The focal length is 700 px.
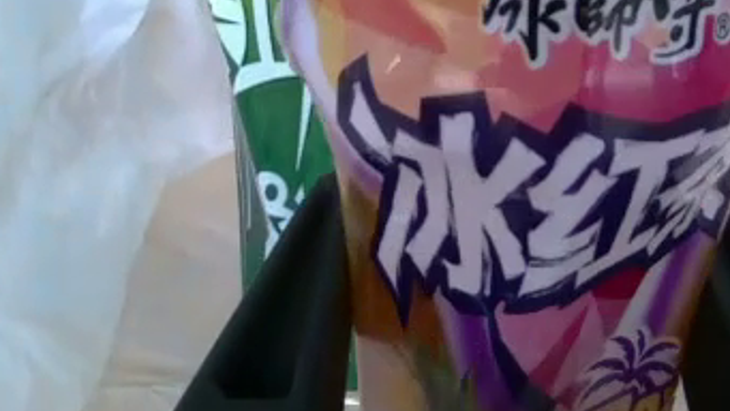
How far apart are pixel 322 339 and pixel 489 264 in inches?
1.01

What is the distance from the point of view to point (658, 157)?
6.4 cm

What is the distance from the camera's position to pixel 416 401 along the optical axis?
0.301ft

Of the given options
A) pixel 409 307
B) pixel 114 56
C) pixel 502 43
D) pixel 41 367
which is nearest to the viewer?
pixel 502 43

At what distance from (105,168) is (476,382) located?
0.156 metres

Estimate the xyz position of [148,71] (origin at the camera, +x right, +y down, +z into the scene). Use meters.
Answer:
(-0.062, -0.039, 0.216)

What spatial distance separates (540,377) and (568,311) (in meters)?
0.011

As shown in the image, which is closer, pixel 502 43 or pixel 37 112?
pixel 502 43

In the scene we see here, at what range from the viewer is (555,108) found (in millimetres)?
62

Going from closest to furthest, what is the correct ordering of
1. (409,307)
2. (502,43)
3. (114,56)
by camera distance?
(502,43) < (409,307) < (114,56)

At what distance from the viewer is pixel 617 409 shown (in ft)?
0.283

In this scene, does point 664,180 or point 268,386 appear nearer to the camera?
point 664,180

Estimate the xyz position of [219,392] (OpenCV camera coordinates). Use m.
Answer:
(-0.016, 0.021, 0.081)

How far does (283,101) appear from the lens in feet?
0.471

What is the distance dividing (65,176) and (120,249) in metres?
0.028

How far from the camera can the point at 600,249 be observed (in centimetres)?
7.1

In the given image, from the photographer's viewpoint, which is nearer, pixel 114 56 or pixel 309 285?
pixel 309 285

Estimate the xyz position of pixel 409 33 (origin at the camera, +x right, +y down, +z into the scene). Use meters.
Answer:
(0.004, -0.015, 0.062)

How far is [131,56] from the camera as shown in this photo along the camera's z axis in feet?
0.695

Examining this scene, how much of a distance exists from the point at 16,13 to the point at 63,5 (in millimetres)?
14

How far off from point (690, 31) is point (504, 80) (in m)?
0.017

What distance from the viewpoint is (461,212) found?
0.231ft

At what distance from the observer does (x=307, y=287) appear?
0.096 metres
